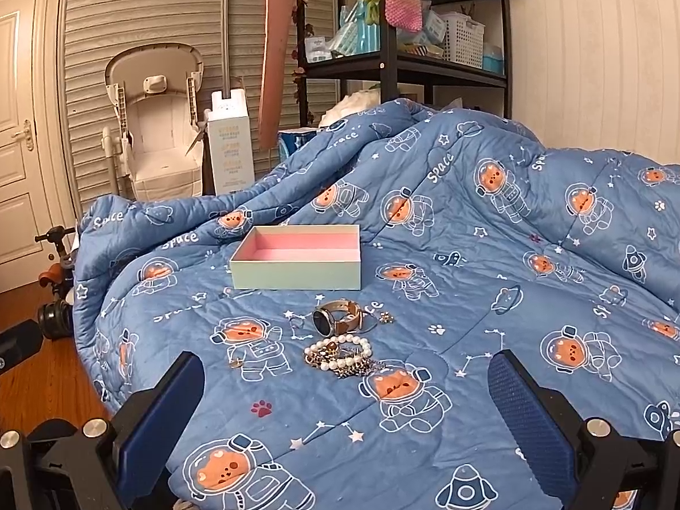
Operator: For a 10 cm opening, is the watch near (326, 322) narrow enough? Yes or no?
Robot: Yes
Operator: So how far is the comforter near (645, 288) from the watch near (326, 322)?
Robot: 54.4 cm
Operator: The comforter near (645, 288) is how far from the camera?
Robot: 44.1 cm
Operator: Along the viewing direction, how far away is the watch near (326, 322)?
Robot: 43.0 cm
